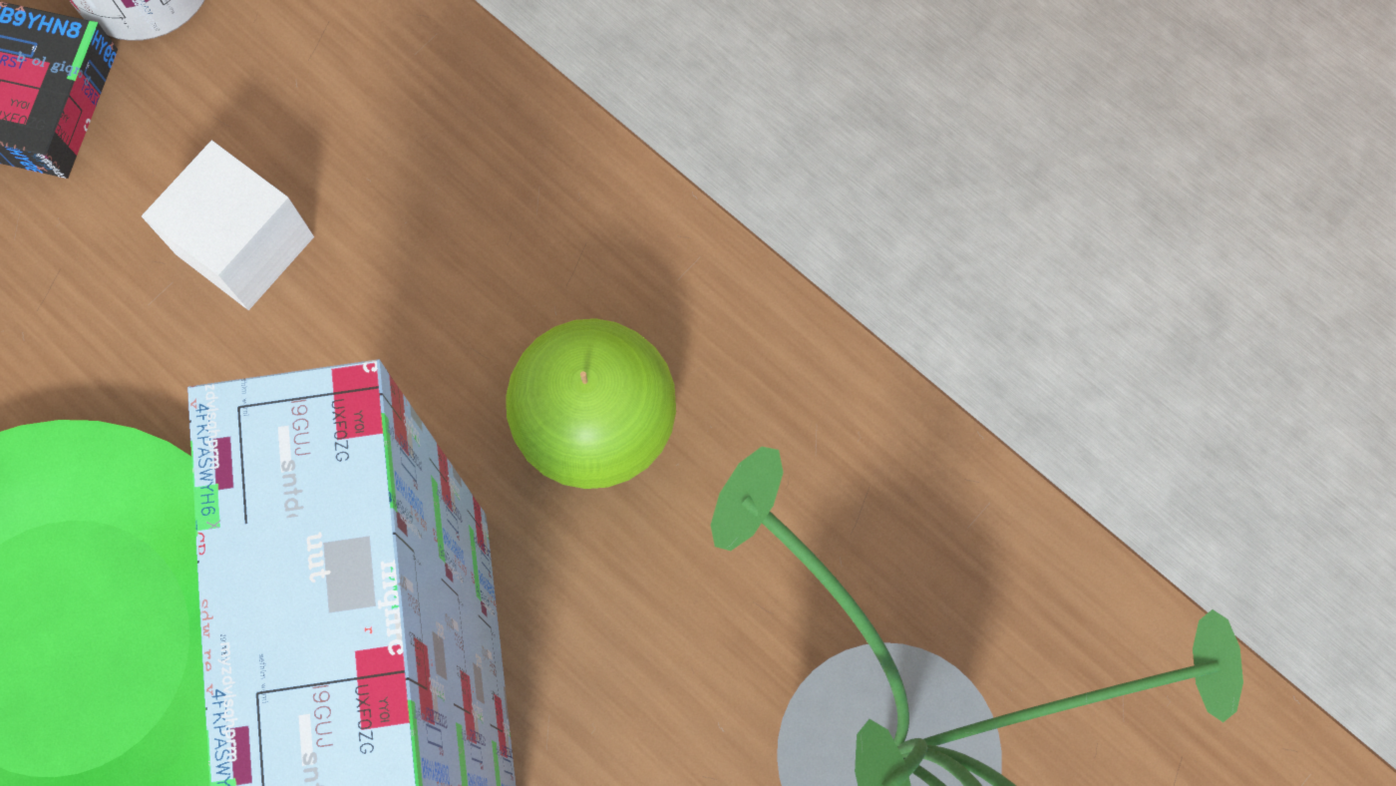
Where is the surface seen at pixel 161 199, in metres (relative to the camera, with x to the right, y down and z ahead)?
(-0.252, -0.090, 0.731)

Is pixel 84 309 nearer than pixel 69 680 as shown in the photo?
No

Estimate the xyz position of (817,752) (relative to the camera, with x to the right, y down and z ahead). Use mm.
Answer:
(48, 144, 625)

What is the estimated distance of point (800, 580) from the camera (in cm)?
72.6

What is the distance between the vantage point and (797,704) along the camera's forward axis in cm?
63.0

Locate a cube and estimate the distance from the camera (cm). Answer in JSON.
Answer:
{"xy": [229, 224], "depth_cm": 72.7}

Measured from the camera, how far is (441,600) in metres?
0.561

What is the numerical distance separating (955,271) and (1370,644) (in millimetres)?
522

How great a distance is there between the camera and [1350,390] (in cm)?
151.8

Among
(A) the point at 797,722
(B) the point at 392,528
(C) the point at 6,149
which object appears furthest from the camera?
(C) the point at 6,149

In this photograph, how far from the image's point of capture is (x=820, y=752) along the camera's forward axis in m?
0.625

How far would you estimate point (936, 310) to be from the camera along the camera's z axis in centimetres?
154.7

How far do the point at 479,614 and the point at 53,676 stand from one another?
0.213 m

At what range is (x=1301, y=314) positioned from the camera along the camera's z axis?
5.055 feet

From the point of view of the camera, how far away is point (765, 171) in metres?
1.592

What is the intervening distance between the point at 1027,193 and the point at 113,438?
1.070 m

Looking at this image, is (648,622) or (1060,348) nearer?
(648,622)

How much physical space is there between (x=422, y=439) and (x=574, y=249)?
0.224 meters
